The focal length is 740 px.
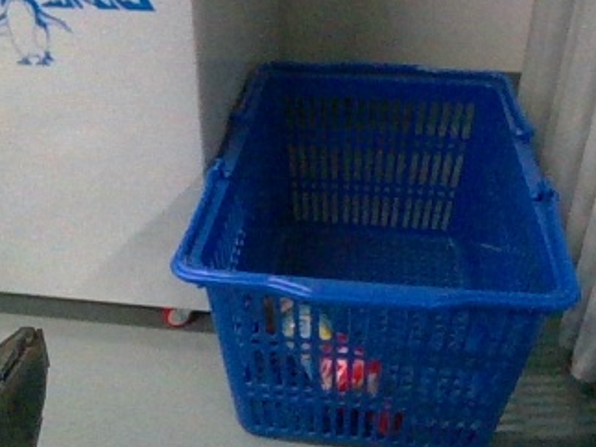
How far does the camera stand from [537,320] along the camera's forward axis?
0.62 metres

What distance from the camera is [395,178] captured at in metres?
0.99

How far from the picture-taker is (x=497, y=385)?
0.70 metres

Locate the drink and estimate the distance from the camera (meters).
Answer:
[353,374], 0.714 meters

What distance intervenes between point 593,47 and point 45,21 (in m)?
0.56

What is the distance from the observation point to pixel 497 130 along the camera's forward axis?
33.90 inches

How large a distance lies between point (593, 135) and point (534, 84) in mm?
215

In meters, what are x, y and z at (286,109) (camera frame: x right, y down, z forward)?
(-0.015, -0.148, 0.949)

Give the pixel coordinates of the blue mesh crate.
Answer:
(373, 289)

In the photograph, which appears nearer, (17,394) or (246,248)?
(17,394)

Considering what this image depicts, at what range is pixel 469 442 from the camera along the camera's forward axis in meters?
0.76

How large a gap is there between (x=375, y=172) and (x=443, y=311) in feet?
1.30

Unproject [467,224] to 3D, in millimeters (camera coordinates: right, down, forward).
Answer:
(218, 1, 953)

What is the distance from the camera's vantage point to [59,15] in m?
0.66

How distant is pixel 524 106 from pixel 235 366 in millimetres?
541

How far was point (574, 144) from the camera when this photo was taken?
32.79 inches

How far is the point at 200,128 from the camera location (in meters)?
0.72

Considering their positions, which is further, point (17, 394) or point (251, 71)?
point (251, 71)
